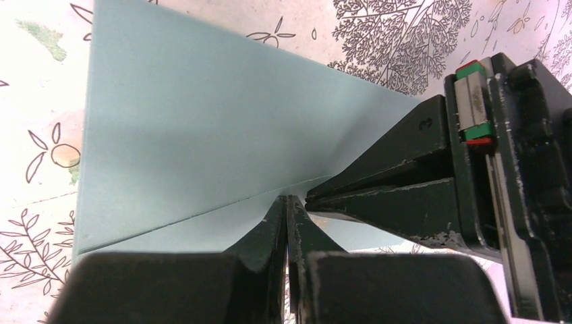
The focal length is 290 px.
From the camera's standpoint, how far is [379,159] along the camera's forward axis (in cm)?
11.7

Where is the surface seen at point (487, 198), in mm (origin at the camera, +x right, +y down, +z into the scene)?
(59, 10, 86)

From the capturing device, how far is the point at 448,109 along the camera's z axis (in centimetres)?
9.8

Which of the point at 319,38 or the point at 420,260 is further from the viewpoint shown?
the point at 319,38

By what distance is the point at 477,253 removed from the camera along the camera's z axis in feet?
0.282

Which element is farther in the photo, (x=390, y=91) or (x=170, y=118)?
(x=390, y=91)

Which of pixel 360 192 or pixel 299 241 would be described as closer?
pixel 299 241

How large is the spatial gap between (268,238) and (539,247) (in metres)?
0.071

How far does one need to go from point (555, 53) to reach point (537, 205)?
0.216 metres

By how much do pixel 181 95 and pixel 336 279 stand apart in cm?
9.1

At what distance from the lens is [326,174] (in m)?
0.159

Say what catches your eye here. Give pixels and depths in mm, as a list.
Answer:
- envelope (189,129): 110 mm

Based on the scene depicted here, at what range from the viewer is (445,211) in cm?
8.8

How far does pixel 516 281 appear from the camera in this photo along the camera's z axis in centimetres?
7.4

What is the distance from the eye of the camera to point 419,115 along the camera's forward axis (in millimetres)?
108

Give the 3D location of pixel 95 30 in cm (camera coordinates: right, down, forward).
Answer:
(-5.6, -3.9, 8.3)

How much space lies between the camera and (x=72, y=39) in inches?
3.21

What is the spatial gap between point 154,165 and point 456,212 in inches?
4.13
